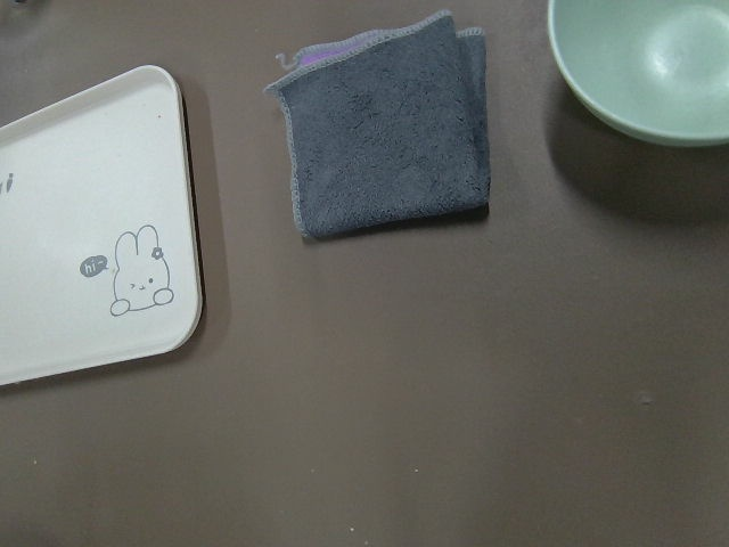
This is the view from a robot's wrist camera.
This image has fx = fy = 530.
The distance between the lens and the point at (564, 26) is 10 inches.
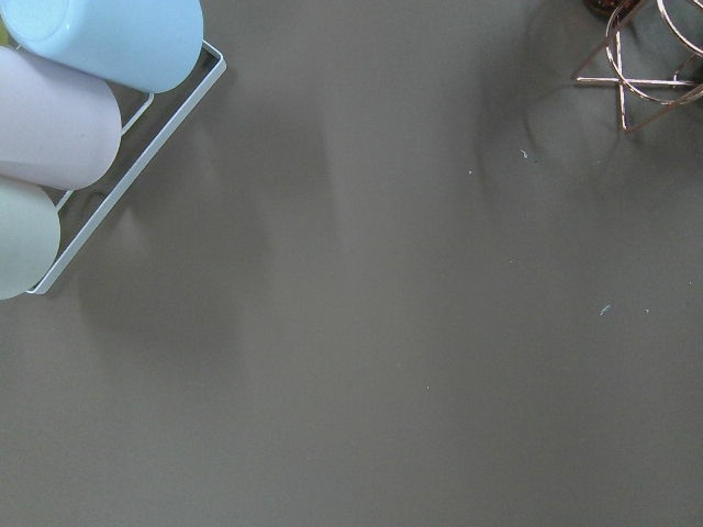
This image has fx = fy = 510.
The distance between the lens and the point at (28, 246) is 11 inches.
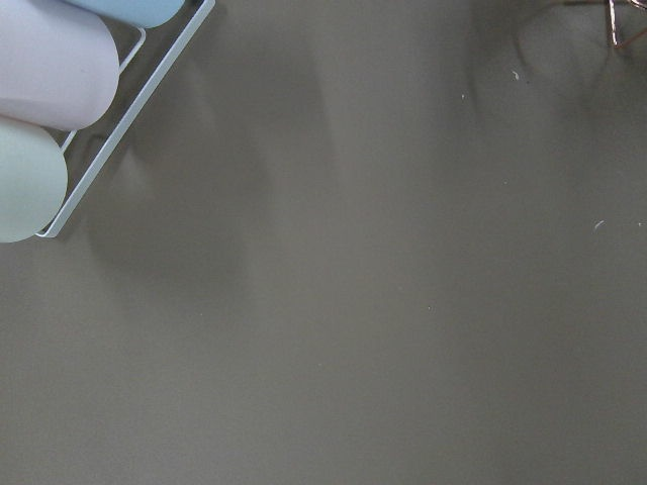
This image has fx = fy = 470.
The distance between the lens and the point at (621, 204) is 15 inches.
